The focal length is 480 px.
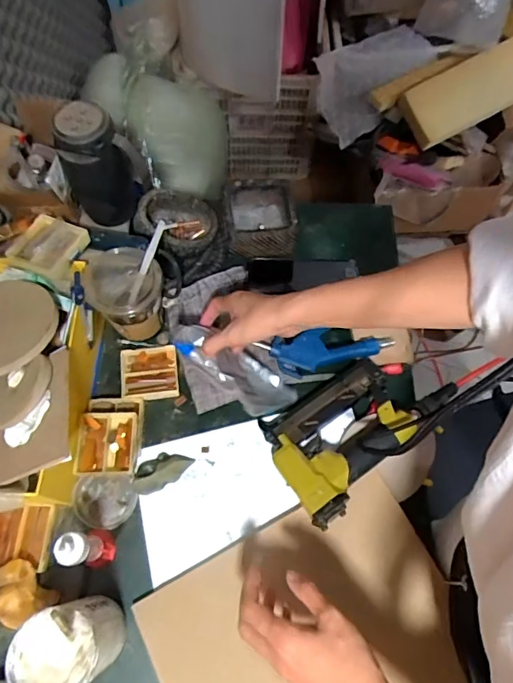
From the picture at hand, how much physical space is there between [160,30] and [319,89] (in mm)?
414

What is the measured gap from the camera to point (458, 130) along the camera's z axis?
1.25 metres

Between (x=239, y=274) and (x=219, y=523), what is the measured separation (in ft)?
1.14

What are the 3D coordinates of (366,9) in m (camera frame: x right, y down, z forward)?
(0.300, -0.909, 1.301)

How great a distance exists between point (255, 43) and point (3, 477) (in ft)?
3.60

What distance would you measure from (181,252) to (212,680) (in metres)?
0.53

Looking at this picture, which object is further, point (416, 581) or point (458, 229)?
point (458, 229)

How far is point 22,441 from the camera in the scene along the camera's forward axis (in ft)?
1.65

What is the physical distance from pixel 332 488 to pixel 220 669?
229mm

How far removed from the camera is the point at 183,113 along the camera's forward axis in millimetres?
950

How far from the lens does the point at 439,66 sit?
126.6 centimetres

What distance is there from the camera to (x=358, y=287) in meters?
0.45

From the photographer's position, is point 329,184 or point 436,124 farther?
point 329,184

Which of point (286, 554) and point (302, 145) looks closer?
point (286, 554)

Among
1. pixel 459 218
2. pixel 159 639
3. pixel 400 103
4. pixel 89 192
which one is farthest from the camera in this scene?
pixel 459 218

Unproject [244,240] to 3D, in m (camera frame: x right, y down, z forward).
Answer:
(-0.018, -0.147, 0.692)

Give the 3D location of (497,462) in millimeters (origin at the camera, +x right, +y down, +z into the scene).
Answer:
(169, 85, 334)

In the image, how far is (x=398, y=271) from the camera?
0.44 m

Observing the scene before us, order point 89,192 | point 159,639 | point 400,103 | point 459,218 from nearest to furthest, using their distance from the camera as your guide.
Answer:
point 159,639
point 89,192
point 400,103
point 459,218

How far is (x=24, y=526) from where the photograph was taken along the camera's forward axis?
572 mm

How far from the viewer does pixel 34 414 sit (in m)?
0.51

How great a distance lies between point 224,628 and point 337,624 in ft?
0.63

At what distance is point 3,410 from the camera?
509 mm
